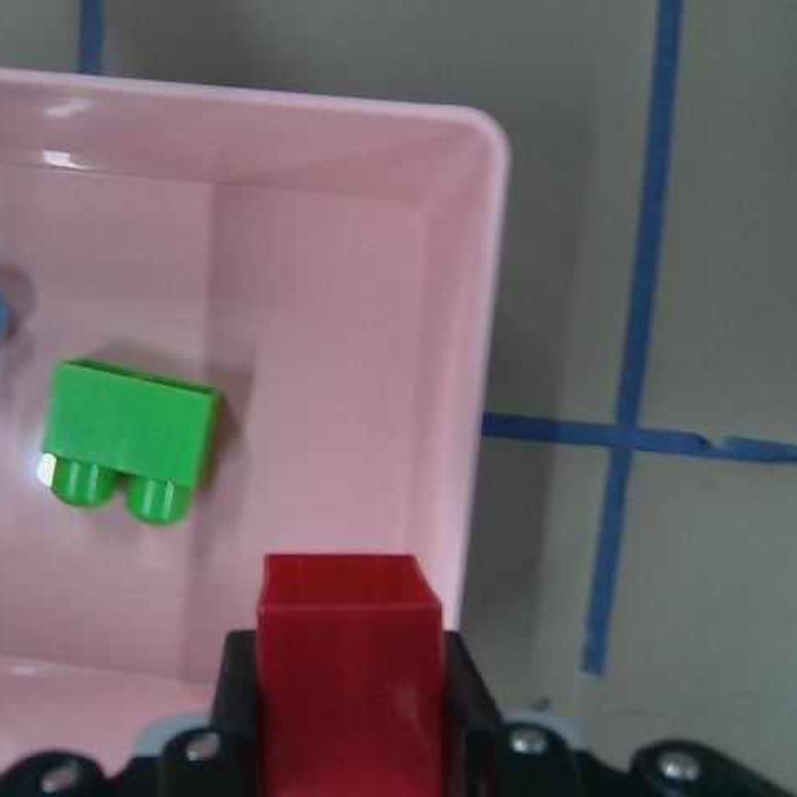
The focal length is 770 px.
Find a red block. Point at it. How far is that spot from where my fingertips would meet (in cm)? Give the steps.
Where the fingertips would meet: at (342, 676), depth ≈ 16.0 cm
Red block: at (351, 640), depth ≈ 13.8 cm
Ahead = object depth - fingertip depth = 13.8 - 16.0 = -2.2 cm
Right of the fingertips ≈ 0.0 cm
Down from the fingertips ≈ -1.5 cm
Total distance = √(ahead² + right² + down²) = √((-2.2)² + 0.0² + (-1.5)²) = 2.7 cm
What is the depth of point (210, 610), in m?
0.345
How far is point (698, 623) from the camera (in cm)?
33.1
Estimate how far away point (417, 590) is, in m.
0.149
